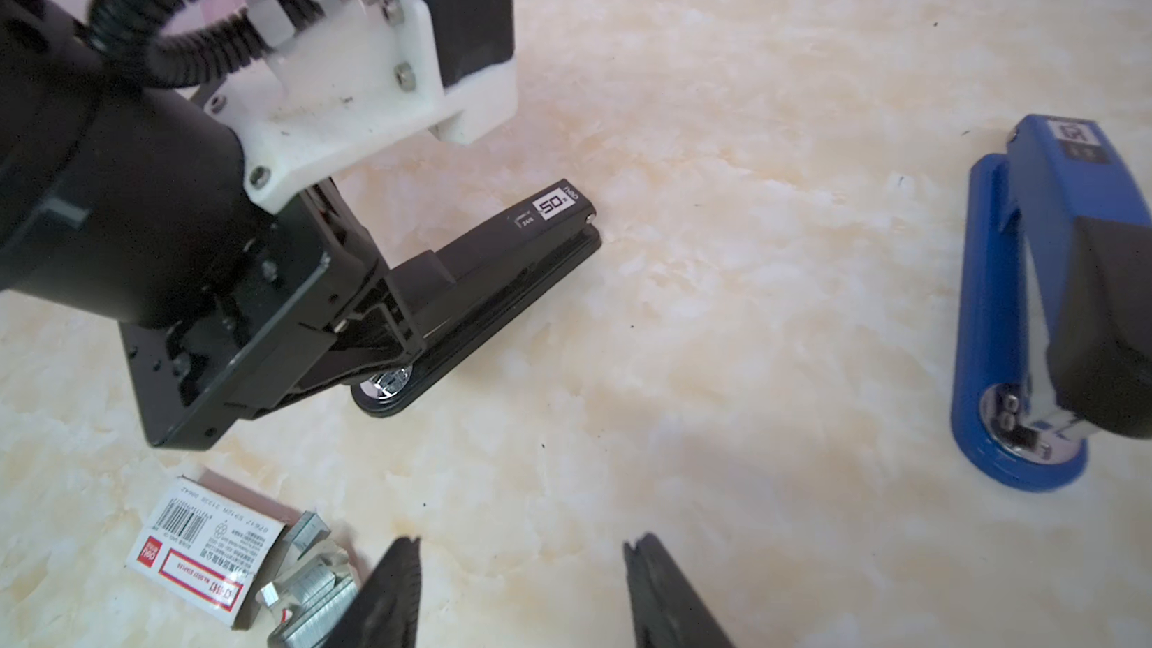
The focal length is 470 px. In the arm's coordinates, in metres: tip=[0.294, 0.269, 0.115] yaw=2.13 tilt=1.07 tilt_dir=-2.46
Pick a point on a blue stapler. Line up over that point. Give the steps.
Blue stapler: pixel (1076, 326)
Spot straight below the gripper: (577, 595)
Error right in the image ~ 0.165 m
Error up in the image ~ 0.060 m
Image right, in the arm's axes = (cos(yaw), sin(yaw)) = (cos(2.13), sin(2.13)) = (-0.531, 0.848)
Image up, in the arm's axes = (-sin(yaw), cos(yaw)) = (-0.848, -0.531)
Move = error right * image right + error up * image up = 0.165 * (-0.531, 0.848) + 0.060 * (-0.848, -0.531) = (-0.138, 0.108) m
Target = tip + move = (0.294, 0.269) + (-0.138, 0.108) = (0.156, 0.377) m
Length of the move = sqrt((-0.138)**2 + 0.108**2) = 0.175 m
Lined up already (within 0.02 m)? 0.175 >= 0.02, so no
